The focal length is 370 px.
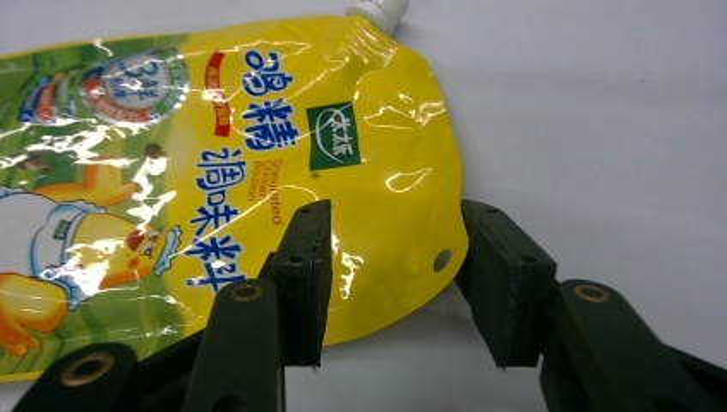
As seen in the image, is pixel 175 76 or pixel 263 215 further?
pixel 175 76

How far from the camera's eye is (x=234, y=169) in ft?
0.47

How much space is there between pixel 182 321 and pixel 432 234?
0.09 metres

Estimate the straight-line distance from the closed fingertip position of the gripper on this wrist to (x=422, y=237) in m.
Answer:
0.01

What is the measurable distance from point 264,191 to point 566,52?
0.13 meters

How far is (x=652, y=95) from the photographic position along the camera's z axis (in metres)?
0.14

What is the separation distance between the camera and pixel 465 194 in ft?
0.44

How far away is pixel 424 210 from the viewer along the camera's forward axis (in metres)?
0.12

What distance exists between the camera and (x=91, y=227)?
136mm

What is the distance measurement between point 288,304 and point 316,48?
0.396ft

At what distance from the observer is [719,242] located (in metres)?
0.12

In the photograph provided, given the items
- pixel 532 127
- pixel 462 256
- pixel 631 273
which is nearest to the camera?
pixel 462 256

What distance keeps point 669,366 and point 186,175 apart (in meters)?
0.15

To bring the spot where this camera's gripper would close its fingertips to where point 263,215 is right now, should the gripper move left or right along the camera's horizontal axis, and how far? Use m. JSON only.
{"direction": "left", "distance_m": 0.044}

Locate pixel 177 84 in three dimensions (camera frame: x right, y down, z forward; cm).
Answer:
(-7.8, -5.1, 15.6)

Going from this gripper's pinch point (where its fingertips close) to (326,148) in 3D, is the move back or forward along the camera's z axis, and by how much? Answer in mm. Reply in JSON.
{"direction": "forward", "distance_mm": 29}

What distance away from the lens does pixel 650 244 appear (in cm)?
11.9

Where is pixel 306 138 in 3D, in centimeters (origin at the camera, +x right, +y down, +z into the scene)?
(-2.2, -2.6, 14.5)

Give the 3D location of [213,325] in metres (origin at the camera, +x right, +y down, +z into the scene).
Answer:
(-0.024, 0.019, 0.060)

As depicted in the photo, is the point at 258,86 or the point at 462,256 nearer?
the point at 462,256

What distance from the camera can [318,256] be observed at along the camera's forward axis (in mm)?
76

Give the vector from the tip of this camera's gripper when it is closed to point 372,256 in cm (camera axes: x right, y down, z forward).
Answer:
(-0.6, 0.9, 0.5)

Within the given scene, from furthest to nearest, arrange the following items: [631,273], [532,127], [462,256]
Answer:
[532,127], [631,273], [462,256]

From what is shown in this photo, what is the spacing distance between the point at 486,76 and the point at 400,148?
0.05m

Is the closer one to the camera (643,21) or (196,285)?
(196,285)

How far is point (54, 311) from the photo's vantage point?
12.8 cm

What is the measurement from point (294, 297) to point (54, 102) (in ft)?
0.51
